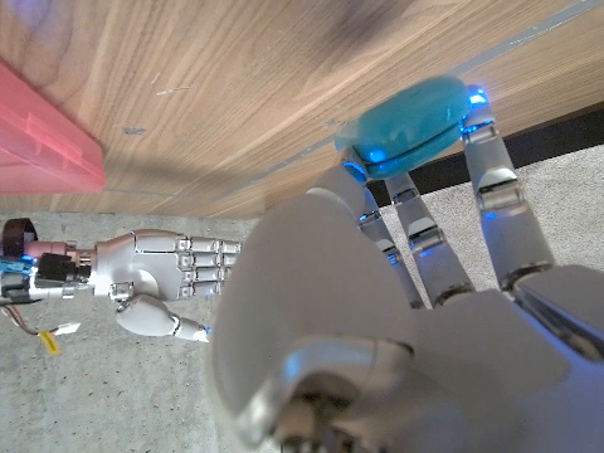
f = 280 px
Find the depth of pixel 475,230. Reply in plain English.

About 43 centimeters.

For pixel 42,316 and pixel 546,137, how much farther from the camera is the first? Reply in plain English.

Roughly 27 centimeters.

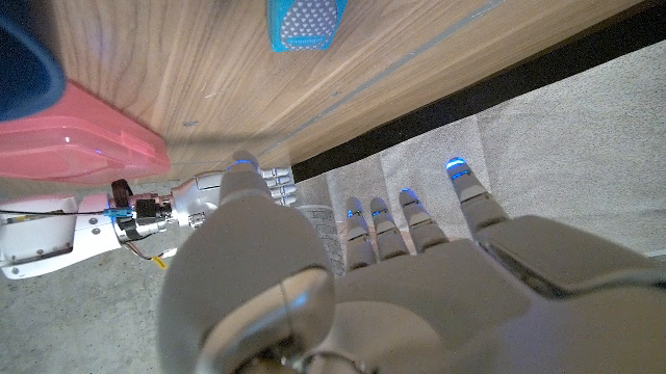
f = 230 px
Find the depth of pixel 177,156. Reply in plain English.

About 51 centimeters.

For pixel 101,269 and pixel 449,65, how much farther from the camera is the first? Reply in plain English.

Roughly 27 centimeters.

